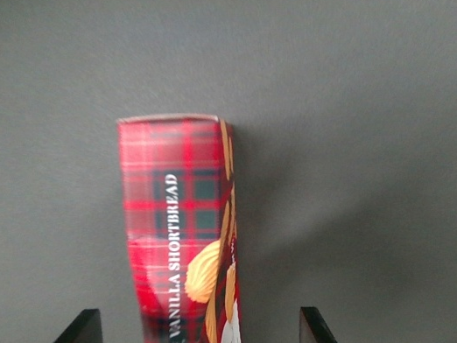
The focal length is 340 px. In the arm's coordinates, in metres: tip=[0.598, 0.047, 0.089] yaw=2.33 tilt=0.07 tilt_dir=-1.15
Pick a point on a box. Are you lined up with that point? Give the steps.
Box: at (177, 164)
Spot straight below the gripper: (197, 310)
Error right in the image ≈ -0.003 m
Error up in the image ≈ 0.071 m
Image right, in the arm's axes = (cos(yaw), sin(yaw)) = (cos(2.33), sin(2.33)) = (-0.688, 0.725)
Image up, in the arm's axes = (-sin(yaw), cos(yaw)) = (-0.725, -0.688)
Move = error right * image right + error up * image up = -0.003 * (-0.688, 0.725) + 0.071 * (-0.725, -0.688) = (-0.049, -0.051) m
New position = tip + move = (0.598, 0.047) + (-0.049, -0.051) = (0.549, -0.004) m
Distance to move = sqrt((-0.049)^2 + (-0.051)^2) = 0.071 m
Lined up (within 0.02 m)? 0.071 >= 0.02, so no
